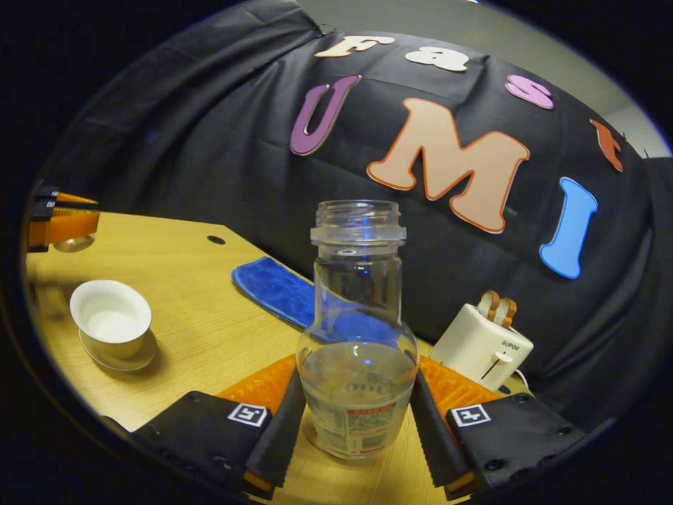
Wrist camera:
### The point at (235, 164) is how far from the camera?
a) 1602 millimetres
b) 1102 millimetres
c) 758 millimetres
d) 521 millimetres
c

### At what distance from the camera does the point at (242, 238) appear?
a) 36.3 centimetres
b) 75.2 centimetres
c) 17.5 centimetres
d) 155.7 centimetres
b

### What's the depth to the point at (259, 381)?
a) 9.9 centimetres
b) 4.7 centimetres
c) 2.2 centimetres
a

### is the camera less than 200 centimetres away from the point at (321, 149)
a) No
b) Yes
b

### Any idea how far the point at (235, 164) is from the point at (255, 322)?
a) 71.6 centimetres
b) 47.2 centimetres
a

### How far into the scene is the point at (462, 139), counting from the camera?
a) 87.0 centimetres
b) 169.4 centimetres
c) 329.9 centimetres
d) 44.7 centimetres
d

